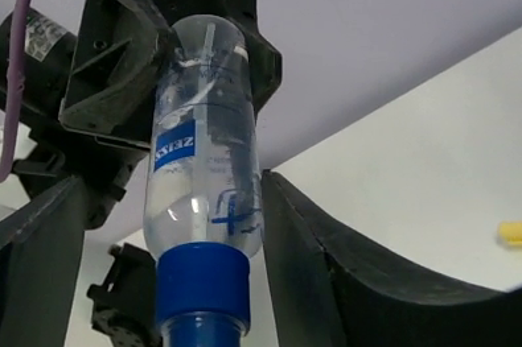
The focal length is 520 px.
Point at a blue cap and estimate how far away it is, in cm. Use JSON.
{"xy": [204, 276], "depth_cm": 11.9}
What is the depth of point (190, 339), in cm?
11.3
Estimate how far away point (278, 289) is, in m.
0.12
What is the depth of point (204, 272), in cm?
11.9
